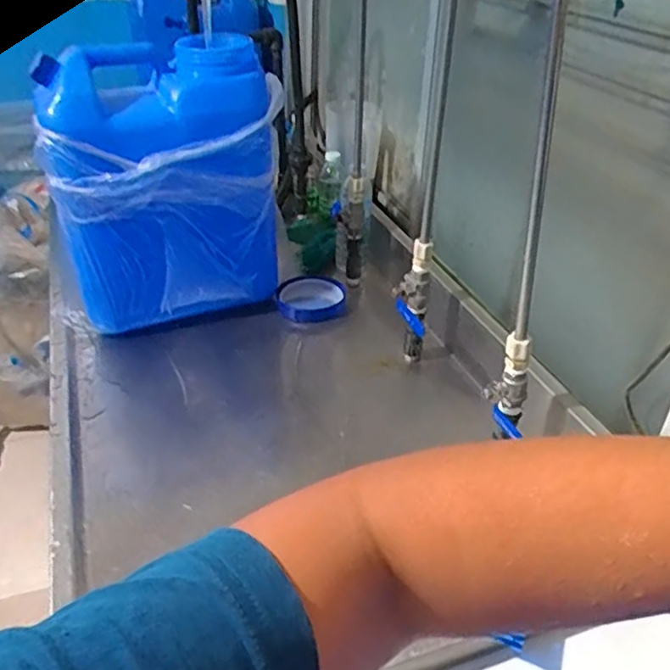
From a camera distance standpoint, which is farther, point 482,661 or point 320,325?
point 320,325

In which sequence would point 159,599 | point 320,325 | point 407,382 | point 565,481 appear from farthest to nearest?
point 320,325 > point 407,382 > point 565,481 > point 159,599

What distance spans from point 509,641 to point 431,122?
0.898 metres

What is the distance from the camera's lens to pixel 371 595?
0.803ft

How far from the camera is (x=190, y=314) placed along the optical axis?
3.633 feet

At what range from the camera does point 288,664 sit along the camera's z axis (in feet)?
0.686

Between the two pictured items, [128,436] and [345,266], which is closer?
[128,436]

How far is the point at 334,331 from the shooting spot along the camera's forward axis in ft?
3.651

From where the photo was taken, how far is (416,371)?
1.025 m

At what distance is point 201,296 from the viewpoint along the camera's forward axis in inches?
42.93

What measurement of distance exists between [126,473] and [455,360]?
51.9 centimetres

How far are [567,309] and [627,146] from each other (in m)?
0.265

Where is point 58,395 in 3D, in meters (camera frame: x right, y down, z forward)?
(-0.408, 0.089, 0.949)

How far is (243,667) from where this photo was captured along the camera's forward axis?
202mm

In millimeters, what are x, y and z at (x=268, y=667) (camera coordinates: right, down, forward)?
(-21, 106, 205)

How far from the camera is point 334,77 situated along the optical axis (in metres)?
1.750

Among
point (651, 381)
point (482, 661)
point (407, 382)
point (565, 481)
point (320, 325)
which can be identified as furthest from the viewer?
point (320, 325)

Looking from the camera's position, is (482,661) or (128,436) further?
(128,436)

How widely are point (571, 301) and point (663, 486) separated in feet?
2.870

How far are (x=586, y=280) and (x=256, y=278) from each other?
1.805 ft

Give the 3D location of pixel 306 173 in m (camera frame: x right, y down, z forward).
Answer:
(-0.065, -0.371, 1.476)

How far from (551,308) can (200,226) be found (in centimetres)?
58.8

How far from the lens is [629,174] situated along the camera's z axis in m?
0.970
